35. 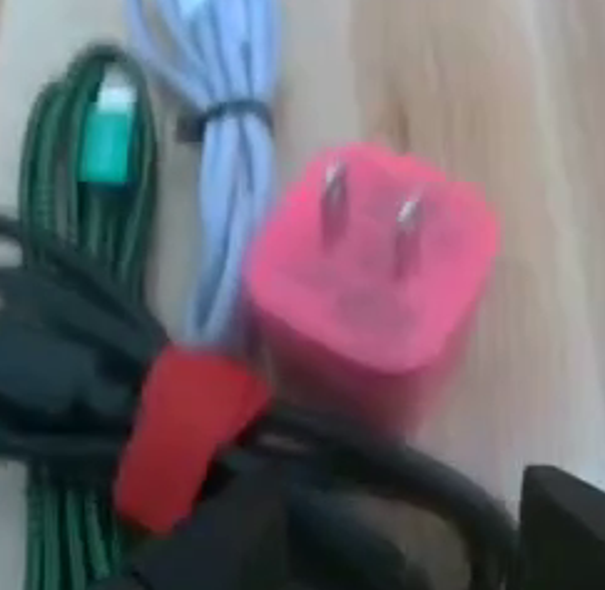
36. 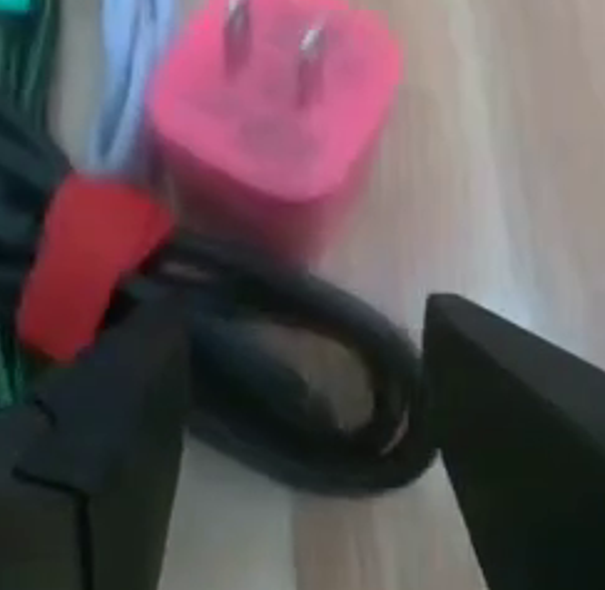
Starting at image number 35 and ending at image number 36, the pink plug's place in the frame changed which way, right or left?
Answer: left
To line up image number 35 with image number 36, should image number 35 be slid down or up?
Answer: up
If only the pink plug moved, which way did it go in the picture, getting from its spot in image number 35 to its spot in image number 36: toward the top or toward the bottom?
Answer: toward the top
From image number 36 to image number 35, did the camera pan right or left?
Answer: left
